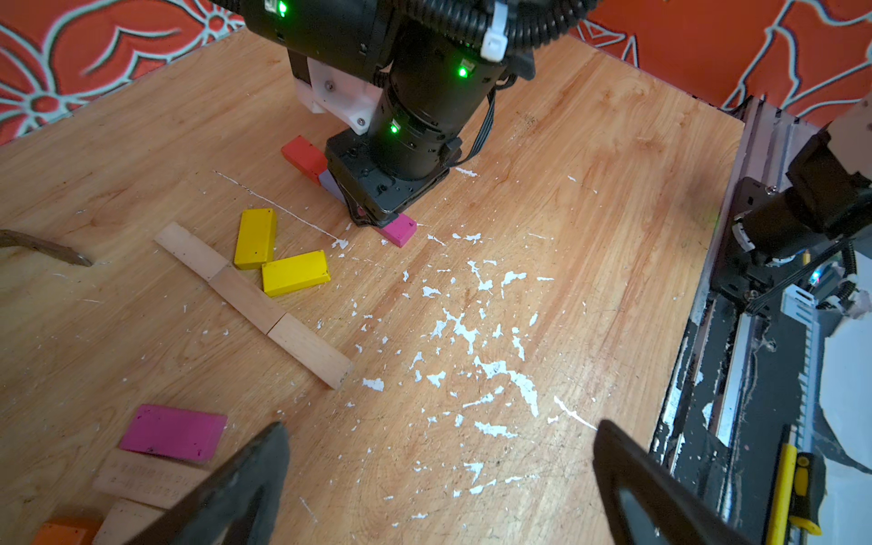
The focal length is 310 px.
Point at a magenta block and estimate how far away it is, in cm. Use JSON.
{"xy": [170, 432], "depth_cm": 23.0}
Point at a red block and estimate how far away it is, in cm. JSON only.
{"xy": [304, 156], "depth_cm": 35.9}
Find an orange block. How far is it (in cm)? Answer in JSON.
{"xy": [80, 528], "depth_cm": 20.6}
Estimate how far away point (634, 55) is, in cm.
59.7
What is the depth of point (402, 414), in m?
0.262
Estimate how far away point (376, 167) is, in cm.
25.7
